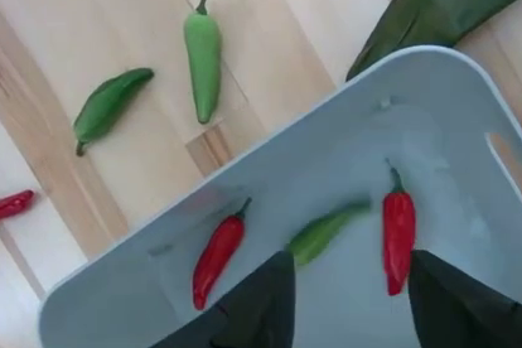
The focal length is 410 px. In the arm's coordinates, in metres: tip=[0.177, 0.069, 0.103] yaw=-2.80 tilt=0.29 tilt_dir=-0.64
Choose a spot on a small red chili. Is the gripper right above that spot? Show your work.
Small red chili: pixel (397, 204)
Going straight down, the gripper lands at: (368, 213)
Offset right in the picture ≈ 0.015 m
Offset up in the picture ≈ 0.006 m
Picture right, in the arm's axes = (cos(yaw), sin(yaw)) = (cos(-2.80), sin(-2.80)) = (-0.942, -0.335)
Picture up, in the arm's axes = (-sin(yaw), cos(yaw)) = (0.335, -0.942)
Move = offset right × picture right + offset up × picture up = 0.015 × (-0.942, -0.335) + 0.006 × (0.335, -0.942) = (-0.012, -0.011) m
New position = tip + move = (0.177, 0.069) + (-0.012, -0.011) = (0.165, 0.058) m
Distance to move = √((-0.012)² + (-0.011)²) = 0.016 m
Lined up (within 0.02 m)? 0.016 < 0.02, so yes
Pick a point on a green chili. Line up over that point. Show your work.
Green chili: pixel (109, 102)
Going straight down, the gripper lands at: (368, 213)
Offset right in the picture ≈ -0.136 m
Offset up in the picture ≈ 0.057 m
Picture right, in the arm's axes = (cos(yaw), sin(yaw)) = (cos(-2.80), sin(-2.80)) = (-0.942, -0.335)
Picture up, in the arm's axes = (-sin(yaw), cos(yaw)) = (0.335, -0.942)
Move = offset right × picture right + offset up × picture up = -0.136 × (-0.942, -0.335) + 0.057 × (0.335, -0.942) = (0.147, -0.008) m
New position = tip + move = (0.177, 0.069) + (0.147, -0.008) = (0.324, 0.061) m
Distance to move = √(0.147² + (-0.008)²) = 0.147 m
Lined up before moving (within 0.02 m)? 0.147 ≥ 0.02, so no
